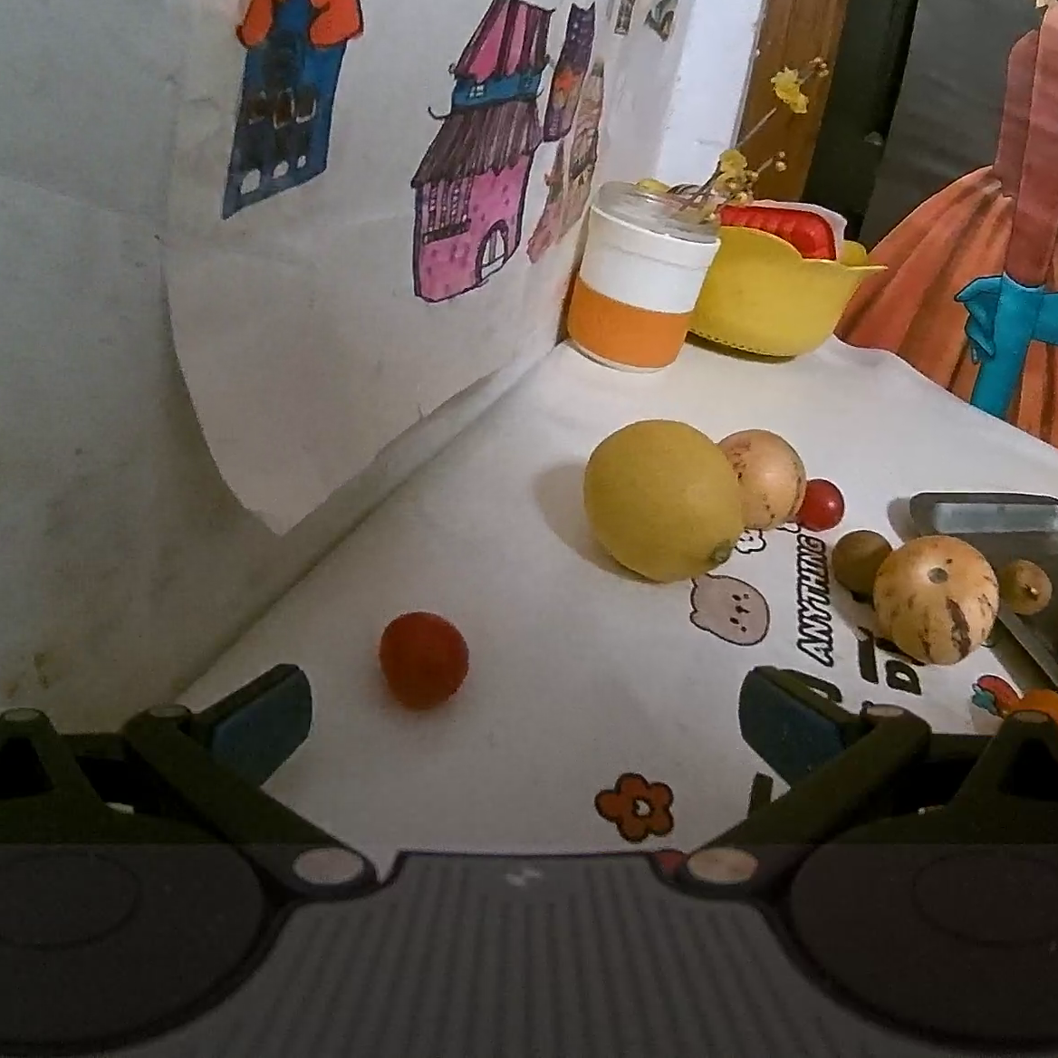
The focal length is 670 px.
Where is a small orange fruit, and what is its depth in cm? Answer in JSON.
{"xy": [420, 650], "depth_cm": 17.0}
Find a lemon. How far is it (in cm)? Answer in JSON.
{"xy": [662, 491], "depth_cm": 22.0}
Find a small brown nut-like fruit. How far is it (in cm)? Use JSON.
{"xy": [1024, 585], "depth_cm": 25.7}
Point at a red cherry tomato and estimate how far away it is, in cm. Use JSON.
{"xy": [823, 507], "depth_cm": 28.9}
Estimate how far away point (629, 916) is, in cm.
5.3
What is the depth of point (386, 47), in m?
0.142
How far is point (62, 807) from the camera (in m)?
0.060
